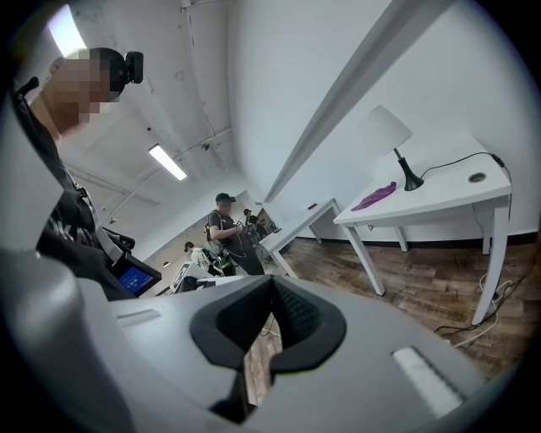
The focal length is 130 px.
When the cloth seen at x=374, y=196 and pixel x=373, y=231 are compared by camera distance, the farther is pixel x=373, y=231.
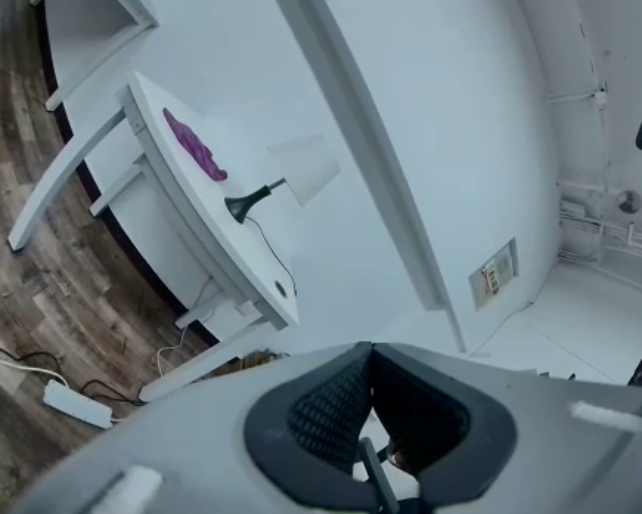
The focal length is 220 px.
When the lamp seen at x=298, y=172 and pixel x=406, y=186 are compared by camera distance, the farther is pixel x=406, y=186.
